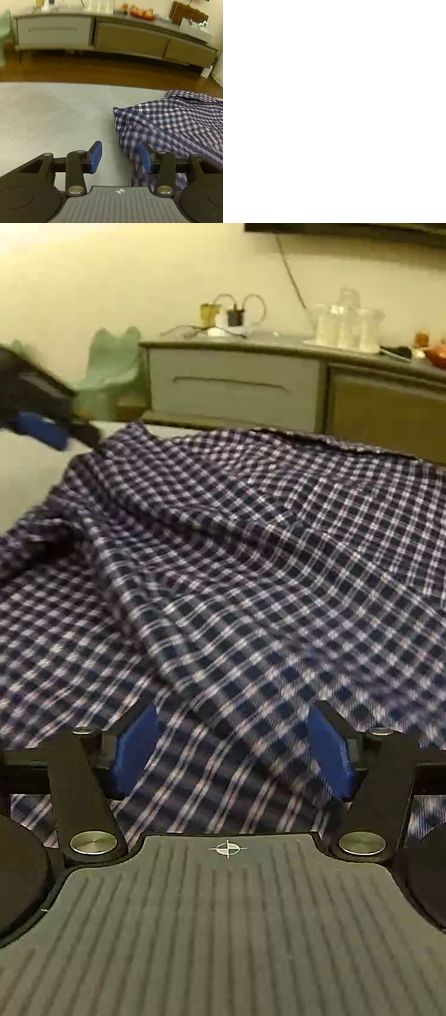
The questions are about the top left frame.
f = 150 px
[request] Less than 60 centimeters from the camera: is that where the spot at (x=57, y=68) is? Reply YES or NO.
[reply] NO
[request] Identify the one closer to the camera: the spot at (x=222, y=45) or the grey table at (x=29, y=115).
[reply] The grey table at (x=29, y=115) is the nearer one.
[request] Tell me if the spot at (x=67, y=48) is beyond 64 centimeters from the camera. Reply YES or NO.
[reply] YES
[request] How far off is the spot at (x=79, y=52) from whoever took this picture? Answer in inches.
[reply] I'd say 47.0 inches.
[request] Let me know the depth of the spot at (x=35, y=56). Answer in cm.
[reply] 113.1 centimeters.
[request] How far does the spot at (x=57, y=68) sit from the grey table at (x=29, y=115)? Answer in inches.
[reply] Somewhere around 37.5 inches.
